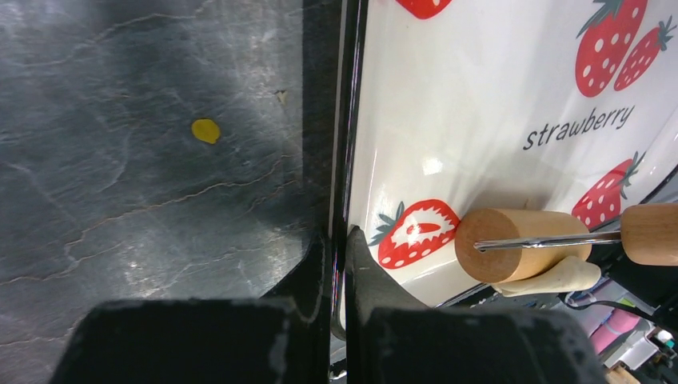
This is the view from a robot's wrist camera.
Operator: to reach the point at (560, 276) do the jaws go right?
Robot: yep
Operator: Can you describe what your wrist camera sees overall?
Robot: A white tray printed with red strawberries and a dark rim rests on a dark grey, stone-like surface with pale veins. On the tray are light wooden cylindrical pieces, one with a metal rod in front of it, and a cream-coloured item beside them. Your dark gripper fingers reach in from the bottom, and there is some colourful clutter in the lower right corner.
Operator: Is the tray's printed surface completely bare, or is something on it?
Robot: It isn't bare, as there are wooden pieces resting on or over one part of it.
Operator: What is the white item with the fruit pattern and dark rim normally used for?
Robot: Carrying or serving food and drinks
